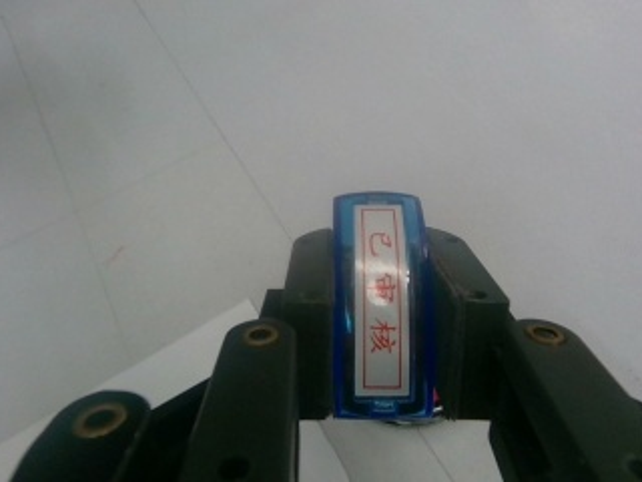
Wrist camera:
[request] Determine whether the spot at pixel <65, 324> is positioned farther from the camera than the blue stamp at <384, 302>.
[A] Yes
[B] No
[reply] A
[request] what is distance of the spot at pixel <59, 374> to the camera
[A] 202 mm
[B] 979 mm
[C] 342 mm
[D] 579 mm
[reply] A
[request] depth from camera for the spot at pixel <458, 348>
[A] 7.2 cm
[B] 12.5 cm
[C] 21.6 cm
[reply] A
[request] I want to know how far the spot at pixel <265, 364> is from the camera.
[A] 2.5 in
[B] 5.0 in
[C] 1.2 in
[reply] A
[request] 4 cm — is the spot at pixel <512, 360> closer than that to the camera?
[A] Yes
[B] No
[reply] B
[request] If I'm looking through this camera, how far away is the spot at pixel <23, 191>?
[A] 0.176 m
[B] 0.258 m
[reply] B
